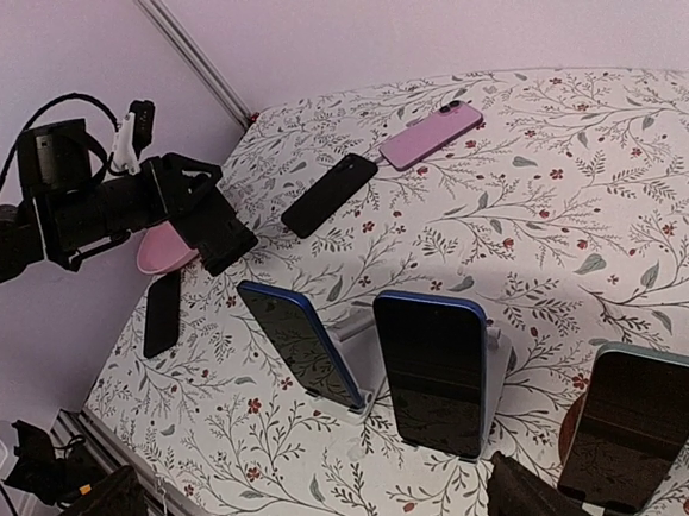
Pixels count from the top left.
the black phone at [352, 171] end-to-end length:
145 millimeters
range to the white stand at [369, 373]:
380 millimeters
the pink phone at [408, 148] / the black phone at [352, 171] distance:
86 millimeters
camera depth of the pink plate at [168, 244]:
698 millimeters
